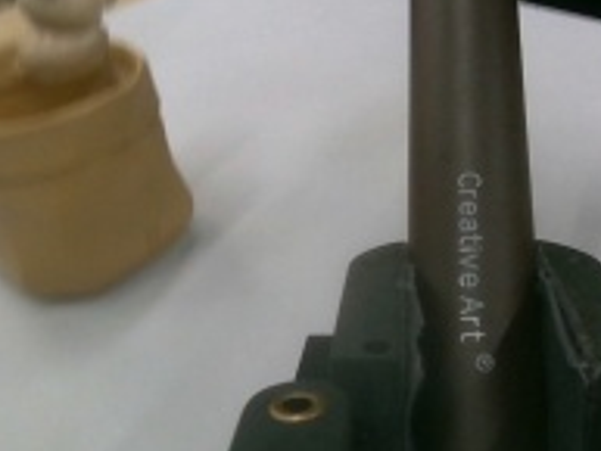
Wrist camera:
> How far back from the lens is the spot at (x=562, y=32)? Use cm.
48.3 centimeters
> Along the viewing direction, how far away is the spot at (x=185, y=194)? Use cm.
29.0 centimeters
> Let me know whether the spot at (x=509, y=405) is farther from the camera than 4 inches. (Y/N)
N
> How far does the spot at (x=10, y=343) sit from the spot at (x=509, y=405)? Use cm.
22.6 centimeters
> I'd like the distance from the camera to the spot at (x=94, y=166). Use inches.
9.7 inches
